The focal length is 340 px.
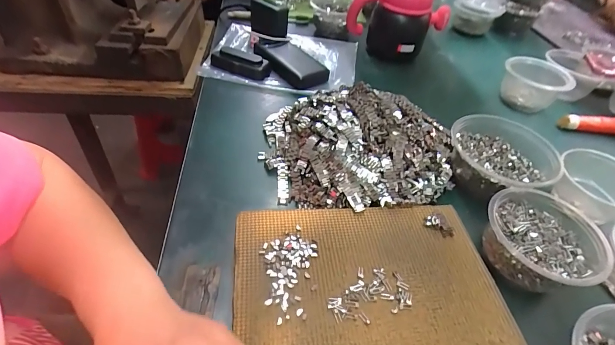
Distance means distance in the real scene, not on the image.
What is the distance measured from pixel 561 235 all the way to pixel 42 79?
0.751 metres

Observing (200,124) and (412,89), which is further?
(412,89)

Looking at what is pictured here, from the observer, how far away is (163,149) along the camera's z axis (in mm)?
1313

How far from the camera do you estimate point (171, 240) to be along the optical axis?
354mm

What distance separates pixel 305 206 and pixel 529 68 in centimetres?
49.1

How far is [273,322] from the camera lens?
11.63 inches

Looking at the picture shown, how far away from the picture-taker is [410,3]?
0.698m

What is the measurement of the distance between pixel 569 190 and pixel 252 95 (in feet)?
1.580

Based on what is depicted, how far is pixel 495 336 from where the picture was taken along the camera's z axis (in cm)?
31.2

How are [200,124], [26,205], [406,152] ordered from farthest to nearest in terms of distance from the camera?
[200,124] → [406,152] → [26,205]

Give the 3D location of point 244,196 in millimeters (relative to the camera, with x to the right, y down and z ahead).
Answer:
(-77, 29, 413)

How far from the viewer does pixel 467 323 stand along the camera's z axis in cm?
31.8

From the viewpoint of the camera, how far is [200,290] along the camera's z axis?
0.319 metres

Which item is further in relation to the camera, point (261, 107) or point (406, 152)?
point (261, 107)

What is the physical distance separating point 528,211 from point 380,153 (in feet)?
0.578

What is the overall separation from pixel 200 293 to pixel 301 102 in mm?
314

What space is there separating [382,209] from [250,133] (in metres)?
0.226

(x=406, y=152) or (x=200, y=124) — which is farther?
(x=200, y=124)

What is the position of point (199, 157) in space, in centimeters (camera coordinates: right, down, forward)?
(-14.4, -2.1, 44.8)

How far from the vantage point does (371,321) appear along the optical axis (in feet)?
1.009

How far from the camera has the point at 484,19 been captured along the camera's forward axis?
30.64 inches

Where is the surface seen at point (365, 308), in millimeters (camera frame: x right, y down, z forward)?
(54, 128, 317)

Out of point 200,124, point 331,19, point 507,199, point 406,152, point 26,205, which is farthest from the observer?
point 331,19
